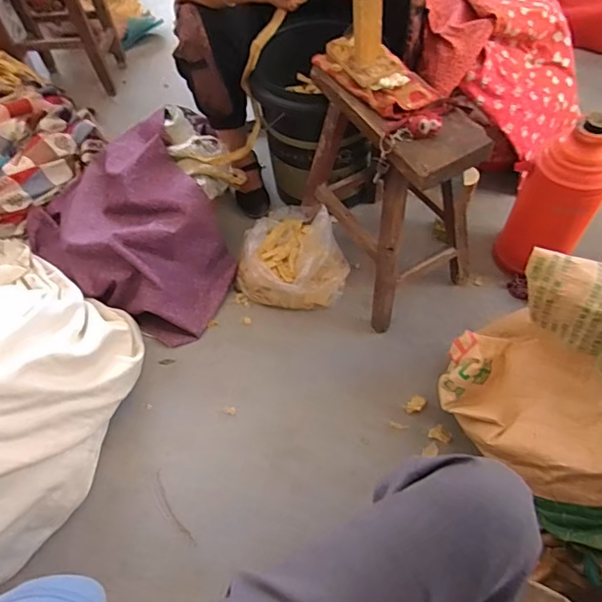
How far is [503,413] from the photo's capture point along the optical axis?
0.806 metres

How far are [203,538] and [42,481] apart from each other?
0.294 meters

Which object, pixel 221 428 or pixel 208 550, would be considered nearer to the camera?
pixel 208 550

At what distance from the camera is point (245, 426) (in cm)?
97.0

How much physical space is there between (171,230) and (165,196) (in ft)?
0.292

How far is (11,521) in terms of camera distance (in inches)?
30.45

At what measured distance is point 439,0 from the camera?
1.172 metres

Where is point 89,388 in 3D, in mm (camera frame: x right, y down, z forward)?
(-383, 157, 858)

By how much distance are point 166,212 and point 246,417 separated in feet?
1.689

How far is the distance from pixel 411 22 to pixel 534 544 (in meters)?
1.124

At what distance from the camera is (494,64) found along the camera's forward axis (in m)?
1.118

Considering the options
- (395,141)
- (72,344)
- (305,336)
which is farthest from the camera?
(305,336)

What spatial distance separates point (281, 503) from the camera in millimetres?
887

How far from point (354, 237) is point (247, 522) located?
603 mm

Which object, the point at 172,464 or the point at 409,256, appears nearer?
the point at 172,464

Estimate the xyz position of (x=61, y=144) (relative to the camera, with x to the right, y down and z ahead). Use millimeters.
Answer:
(-711, -465, 1405)

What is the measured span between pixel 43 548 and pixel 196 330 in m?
0.496

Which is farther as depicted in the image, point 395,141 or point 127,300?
point 127,300

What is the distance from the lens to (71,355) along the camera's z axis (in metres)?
0.846

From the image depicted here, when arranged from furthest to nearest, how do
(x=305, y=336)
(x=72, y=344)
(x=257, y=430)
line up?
(x=305, y=336) → (x=257, y=430) → (x=72, y=344)

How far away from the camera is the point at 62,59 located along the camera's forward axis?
1791 mm

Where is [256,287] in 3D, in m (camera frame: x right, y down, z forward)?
(-0.103, -0.031, 1.105)

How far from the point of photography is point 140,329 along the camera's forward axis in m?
1.070
